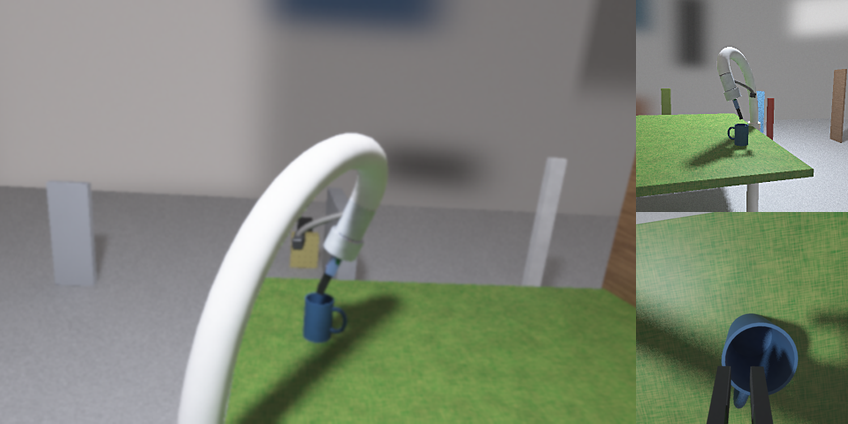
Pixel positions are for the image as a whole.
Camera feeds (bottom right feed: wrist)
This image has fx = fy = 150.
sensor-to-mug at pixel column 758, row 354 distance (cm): 22.5
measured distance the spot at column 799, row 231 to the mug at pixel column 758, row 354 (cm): 18.2
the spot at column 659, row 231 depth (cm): 20.6
